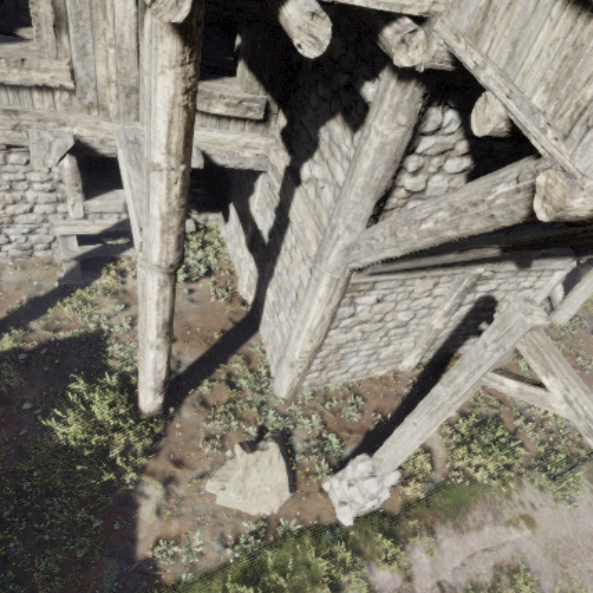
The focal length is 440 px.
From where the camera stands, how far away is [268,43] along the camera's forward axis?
20.6 feet

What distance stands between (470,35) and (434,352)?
6329mm

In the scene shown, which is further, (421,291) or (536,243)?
(421,291)

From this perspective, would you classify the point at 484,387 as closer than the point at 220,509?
No

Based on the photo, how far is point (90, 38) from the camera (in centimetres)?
579

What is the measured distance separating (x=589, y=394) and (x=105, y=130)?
261 inches

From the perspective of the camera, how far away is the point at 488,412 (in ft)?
27.8

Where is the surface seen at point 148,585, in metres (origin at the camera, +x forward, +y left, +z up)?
(6.02, 2.02, -4.03)

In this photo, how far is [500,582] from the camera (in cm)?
618

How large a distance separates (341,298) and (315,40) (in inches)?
140

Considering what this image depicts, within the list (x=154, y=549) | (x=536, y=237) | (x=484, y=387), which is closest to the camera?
(x=536, y=237)

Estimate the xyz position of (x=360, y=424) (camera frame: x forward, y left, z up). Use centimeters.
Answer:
(797, -123, -241)

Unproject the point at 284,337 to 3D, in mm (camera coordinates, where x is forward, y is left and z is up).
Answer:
(7708, 162, -743)

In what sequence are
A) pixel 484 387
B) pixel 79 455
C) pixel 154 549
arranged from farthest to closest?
pixel 484 387 → pixel 79 455 → pixel 154 549

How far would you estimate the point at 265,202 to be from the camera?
8025mm

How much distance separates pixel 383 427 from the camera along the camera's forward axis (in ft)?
25.8

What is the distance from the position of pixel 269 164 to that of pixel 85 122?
8.36 feet

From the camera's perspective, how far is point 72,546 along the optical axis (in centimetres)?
630

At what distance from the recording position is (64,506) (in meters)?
6.70

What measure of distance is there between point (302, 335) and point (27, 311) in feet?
18.9

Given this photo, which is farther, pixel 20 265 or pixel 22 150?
pixel 20 265

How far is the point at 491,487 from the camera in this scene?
288 inches

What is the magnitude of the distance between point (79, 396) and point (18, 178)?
437cm
